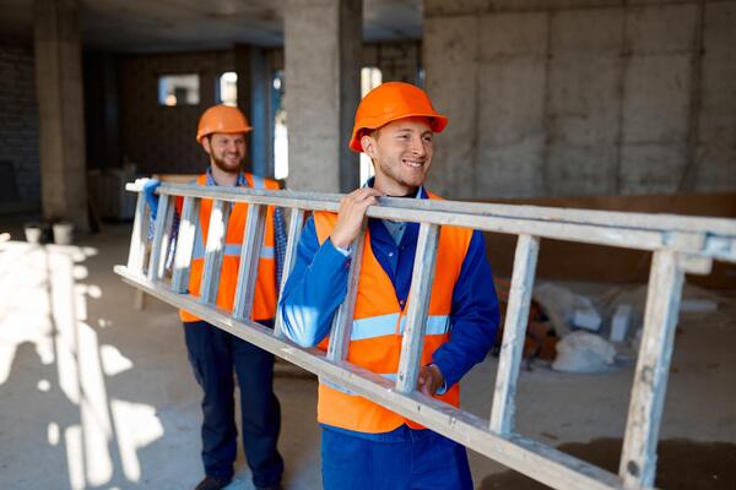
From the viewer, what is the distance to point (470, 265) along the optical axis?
2395 millimetres

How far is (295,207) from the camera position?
95.3 inches

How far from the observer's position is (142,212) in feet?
12.3

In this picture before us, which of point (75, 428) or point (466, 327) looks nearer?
point (466, 327)

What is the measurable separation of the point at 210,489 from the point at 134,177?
1443cm

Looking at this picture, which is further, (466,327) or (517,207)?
(466,327)

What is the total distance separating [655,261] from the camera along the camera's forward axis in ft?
4.37

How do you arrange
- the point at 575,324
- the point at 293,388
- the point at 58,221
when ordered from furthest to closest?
1. the point at 58,221
2. the point at 575,324
3. the point at 293,388

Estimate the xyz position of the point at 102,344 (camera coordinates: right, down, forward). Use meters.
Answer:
(-2.65, 1.00, 6.82)

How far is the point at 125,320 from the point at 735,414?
6119 mm

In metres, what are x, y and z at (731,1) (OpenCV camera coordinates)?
(4.95, -3.32, 9.32)

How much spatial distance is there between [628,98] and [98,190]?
12678mm

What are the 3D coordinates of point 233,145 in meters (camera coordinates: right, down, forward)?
(-0.79, -0.59, 4.01)

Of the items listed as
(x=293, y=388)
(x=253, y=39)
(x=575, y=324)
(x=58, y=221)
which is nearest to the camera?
(x=293, y=388)

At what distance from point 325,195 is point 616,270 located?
28.4ft

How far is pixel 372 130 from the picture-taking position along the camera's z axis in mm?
2449

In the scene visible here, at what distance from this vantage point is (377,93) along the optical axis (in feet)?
7.71

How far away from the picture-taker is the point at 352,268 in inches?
87.3

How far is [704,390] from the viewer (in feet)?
18.9

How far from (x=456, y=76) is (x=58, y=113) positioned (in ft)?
28.4

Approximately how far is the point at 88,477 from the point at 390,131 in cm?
309

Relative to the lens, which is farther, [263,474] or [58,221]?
[58,221]

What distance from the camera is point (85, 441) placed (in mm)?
4609
